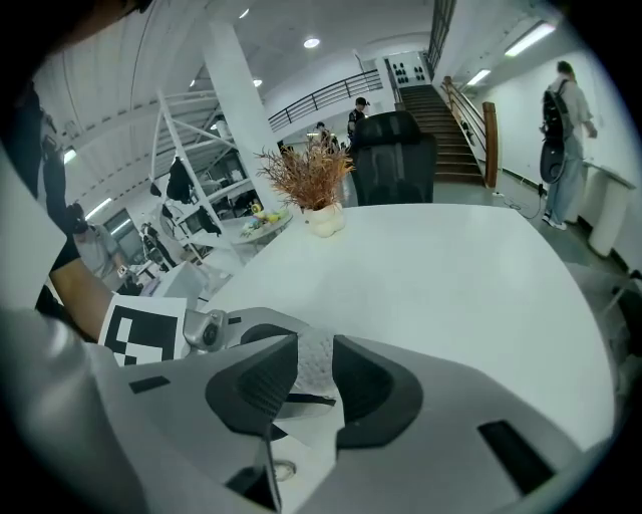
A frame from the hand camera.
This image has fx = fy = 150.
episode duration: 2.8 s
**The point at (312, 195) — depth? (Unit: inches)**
13.4 inches

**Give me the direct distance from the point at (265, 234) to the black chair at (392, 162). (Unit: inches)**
32.9 inches

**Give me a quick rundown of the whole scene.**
A gripper with dark finger pads is held over a white table in a bright indoor space with white walls and a high ceiling. A vase of dried reddish-brown stems sits near the far edge, with an office chair behind it. Several people, a staircase and some cluttered work areas are in the background.

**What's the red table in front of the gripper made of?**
The table in front of the gripper is white, not red, and I can't tell for sure what it's made of.

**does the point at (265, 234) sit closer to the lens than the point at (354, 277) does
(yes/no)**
No

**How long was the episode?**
The episode lasted 2.8 s.

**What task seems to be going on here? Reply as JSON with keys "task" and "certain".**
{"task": "gripper being held over a tabletop, possibly to handle a small item near its jaws", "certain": false}

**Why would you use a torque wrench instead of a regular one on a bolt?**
A torque wrench lets you tighten the bolt to a set torque, so it's neither too loose nor overtightened.

